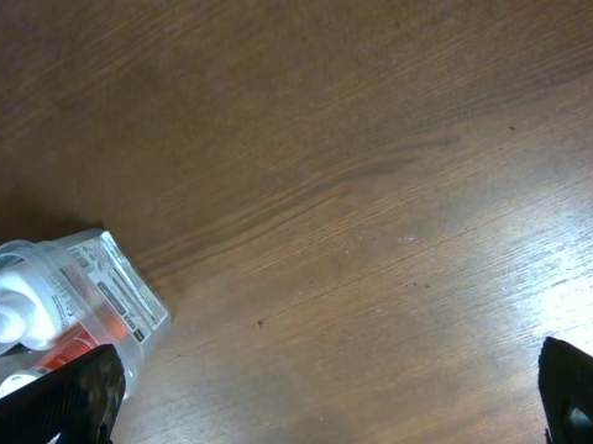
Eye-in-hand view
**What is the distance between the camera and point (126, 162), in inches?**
Point (126, 162) sits about 13.8in away.

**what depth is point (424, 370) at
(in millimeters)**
364mm from the camera.

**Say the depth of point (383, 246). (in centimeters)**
Point (383, 246) sits about 34.2cm away.

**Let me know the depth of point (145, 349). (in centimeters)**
32.9cm or so.

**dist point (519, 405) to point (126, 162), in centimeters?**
41.7cm

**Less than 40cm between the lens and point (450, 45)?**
Yes

